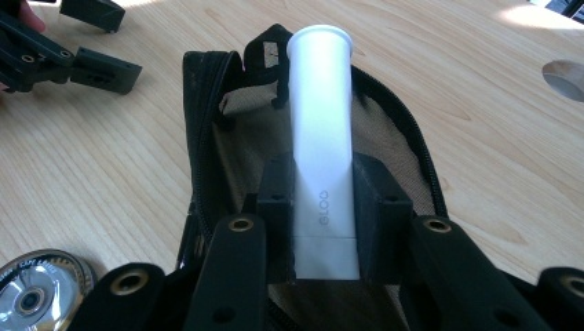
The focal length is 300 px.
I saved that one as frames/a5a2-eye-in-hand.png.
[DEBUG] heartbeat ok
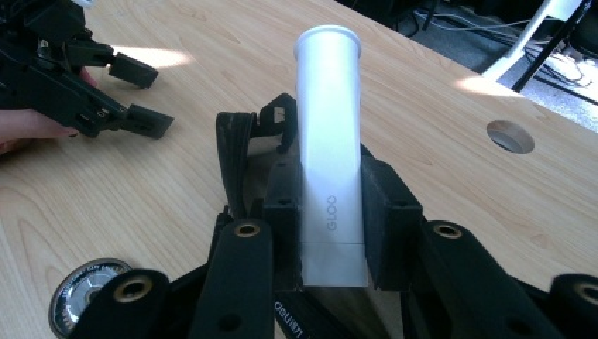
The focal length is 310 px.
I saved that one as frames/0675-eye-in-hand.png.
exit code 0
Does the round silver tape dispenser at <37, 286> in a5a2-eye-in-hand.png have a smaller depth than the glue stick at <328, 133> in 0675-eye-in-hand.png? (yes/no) no
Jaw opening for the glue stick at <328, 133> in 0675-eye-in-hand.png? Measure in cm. approximately 2 centimetres
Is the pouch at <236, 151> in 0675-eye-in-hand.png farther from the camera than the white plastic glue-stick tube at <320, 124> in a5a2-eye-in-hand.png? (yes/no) yes
